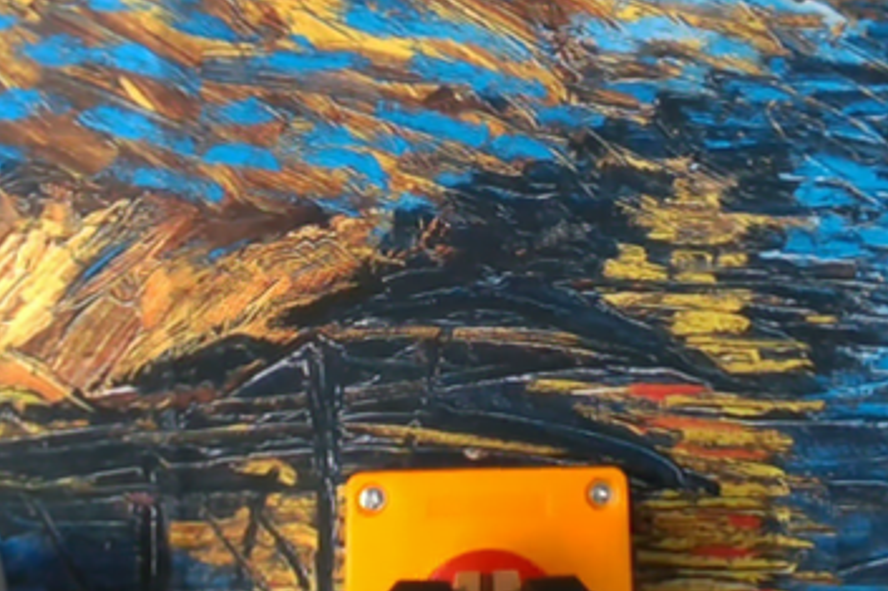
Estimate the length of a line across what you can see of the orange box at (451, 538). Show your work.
Actual size ~ 7.1 cm
Edges: (346, 541), (628, 533)
Size in the image = sqrt((628 - 346)**2 + (541 - 533)**2) = 282 px
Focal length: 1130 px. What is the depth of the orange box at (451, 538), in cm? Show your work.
Distance from the camera = focal length * actual size / size in the image = 1130 * 7.1 / 282 = 28.5 cm
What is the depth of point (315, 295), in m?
0.36
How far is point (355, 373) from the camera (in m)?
0.35
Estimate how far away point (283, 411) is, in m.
0.35
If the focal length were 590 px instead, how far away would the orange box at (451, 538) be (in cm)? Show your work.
Distance from the camera = focal length * actual size / size in the image = 590 * 7.1 / 282 = 14.9 cm
